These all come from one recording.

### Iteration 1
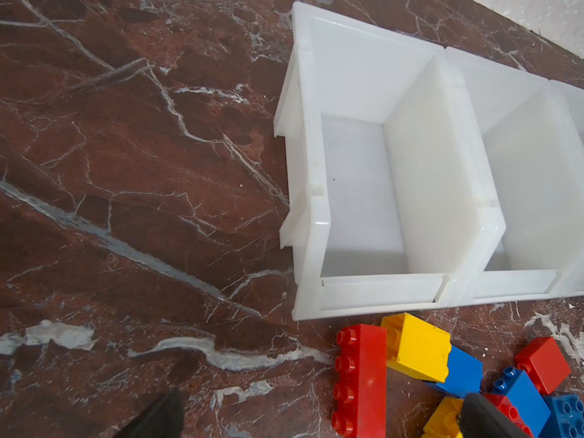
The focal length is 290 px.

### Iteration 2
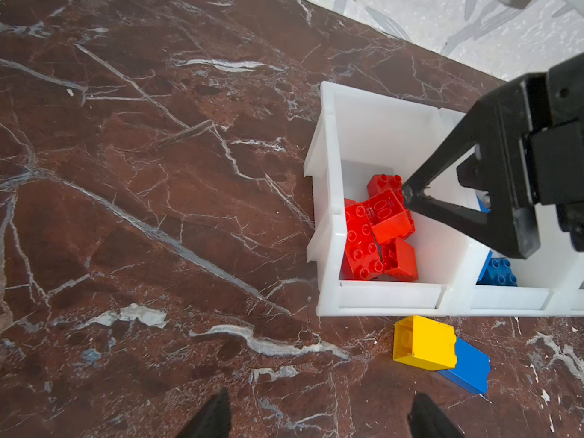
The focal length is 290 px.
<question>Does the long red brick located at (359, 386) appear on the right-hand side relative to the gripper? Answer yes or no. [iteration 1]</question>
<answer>Yes.</answer>
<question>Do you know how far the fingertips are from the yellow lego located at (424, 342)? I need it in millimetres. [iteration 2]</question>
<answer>Around 164 millimetres.</answer>
